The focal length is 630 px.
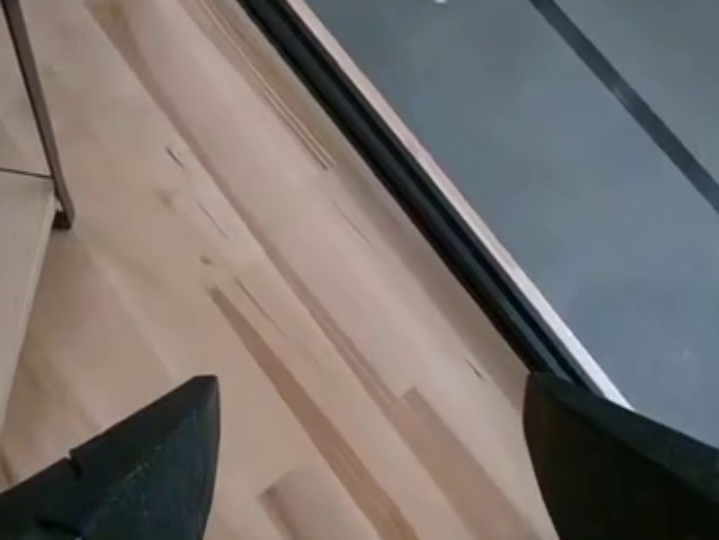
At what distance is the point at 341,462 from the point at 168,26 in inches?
12.25

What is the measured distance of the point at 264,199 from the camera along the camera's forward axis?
1.325ft

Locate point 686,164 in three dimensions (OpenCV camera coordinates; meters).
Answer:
(0.849, -0.273, 1.714)

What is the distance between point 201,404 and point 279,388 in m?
0.28

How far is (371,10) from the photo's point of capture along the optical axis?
1.62m

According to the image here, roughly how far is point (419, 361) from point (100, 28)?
304mm

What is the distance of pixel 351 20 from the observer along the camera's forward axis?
1.59 meters

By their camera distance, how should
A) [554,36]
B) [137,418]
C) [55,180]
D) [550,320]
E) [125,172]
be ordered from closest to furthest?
[137,418]
[55,180]
[125,172]
[550,320]
[554,36]

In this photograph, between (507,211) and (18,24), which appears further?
(507,211)

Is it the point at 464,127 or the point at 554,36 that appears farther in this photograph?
the point at 554,36

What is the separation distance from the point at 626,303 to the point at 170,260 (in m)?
1.34

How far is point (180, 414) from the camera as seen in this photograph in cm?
8.5

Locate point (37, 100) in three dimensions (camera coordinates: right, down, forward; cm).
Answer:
(-13.6, -7.2, 26.1)

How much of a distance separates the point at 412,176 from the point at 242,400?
184mm

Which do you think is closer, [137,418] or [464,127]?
[137,418]

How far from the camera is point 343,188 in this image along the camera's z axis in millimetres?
423

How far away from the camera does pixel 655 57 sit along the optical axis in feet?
6.02

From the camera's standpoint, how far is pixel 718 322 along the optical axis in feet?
5.08

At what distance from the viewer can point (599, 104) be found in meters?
1.71

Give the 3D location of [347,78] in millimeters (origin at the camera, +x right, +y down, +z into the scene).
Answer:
(-9, -131, 440)

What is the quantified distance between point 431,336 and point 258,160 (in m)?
0.16

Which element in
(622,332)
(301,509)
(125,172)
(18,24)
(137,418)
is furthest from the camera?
(622,332)

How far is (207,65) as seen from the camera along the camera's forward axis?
430mm
